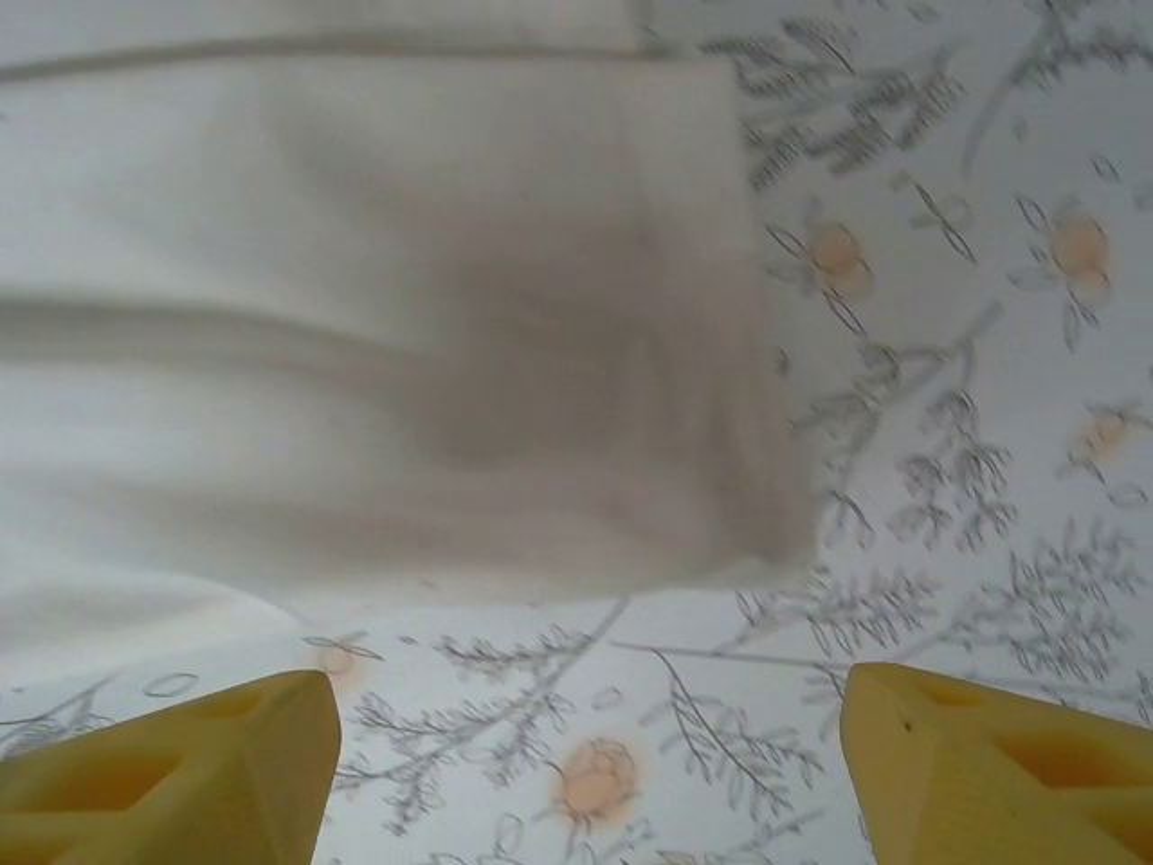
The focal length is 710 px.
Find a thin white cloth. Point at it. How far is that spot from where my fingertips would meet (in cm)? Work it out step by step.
Where the fingertips would meet: pixel (590, 700), depth: about 9.3 cm
Thin white cloth: pixel (370, 334), depth: about 15.2 cm
Ahead = object depth - fingertip depth = 15.2 - 9.3 = 5.9 cm
Right of the fingertips: about -4.7 cm
Down from the fingertips: about -5.7 cm
Distance = sqrt(ahead^2 + right^2 + down^2) = sqrt(5.9^2 + (-4.7)^2 + (-5.7)^2) = 9.5 cm
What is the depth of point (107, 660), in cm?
15.5
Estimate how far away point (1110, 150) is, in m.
0.158
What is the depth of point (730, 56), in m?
0.152
